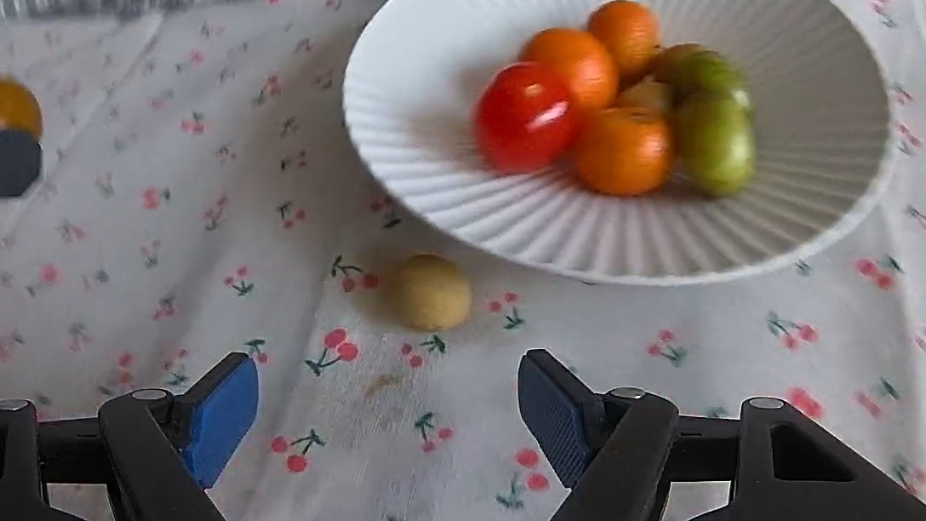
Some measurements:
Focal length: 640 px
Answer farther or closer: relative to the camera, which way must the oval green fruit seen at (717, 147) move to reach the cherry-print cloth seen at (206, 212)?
farther

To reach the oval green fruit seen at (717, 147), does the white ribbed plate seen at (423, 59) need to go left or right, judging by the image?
right

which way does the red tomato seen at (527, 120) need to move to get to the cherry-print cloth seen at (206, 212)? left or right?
left

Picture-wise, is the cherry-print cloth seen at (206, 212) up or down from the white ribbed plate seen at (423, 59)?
down

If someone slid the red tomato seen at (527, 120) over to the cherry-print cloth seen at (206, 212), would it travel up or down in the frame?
down

